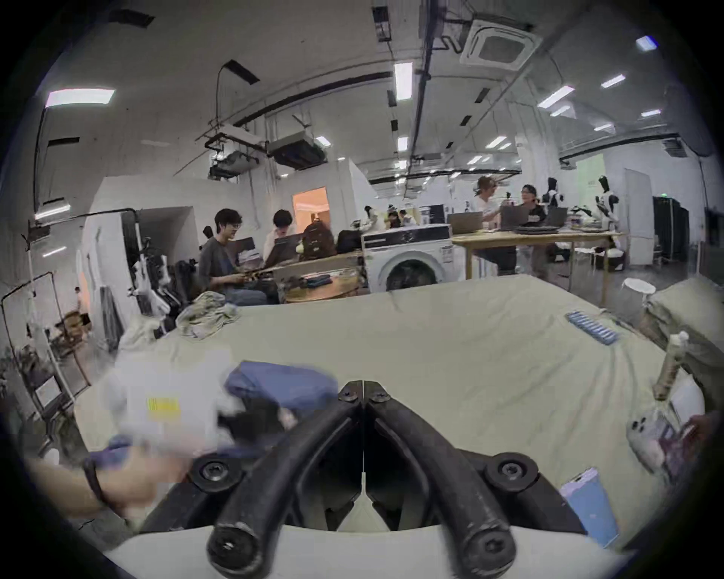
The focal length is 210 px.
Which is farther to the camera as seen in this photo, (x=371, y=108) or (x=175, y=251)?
(x=371, y=108)

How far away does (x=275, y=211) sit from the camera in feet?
19.011

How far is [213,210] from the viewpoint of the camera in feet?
14.210

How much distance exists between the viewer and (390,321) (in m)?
0.704

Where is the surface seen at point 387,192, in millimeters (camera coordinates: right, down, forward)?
(920, -3517, 7167)

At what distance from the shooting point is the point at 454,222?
1.547 meters

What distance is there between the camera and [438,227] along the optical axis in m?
1.278

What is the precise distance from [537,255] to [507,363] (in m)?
2.074

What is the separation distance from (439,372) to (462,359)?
0.069m

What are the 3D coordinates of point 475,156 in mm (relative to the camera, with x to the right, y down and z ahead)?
(4254, -4995, 6268)

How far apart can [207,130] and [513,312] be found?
6.197 meters

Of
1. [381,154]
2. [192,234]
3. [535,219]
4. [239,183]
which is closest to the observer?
[535,219]

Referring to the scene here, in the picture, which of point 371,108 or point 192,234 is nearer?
point 192,234

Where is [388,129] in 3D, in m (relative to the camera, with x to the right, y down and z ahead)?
(0.900, -5.315, 5.807)

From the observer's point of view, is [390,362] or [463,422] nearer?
[463,422]

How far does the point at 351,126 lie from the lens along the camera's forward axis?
5.719 m

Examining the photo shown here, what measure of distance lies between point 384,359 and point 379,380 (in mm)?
84

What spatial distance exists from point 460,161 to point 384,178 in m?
2.985

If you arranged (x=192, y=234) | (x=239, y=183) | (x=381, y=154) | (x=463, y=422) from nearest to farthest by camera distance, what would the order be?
1. (x=463, y=422)
2. (x=192, y=234)
3. (x=239, y=183)
4. (x=381, y=154)

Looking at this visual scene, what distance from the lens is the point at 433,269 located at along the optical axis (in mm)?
1359

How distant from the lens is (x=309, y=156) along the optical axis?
4983mm

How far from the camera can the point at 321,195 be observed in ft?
19.459

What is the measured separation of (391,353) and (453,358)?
15.3cm
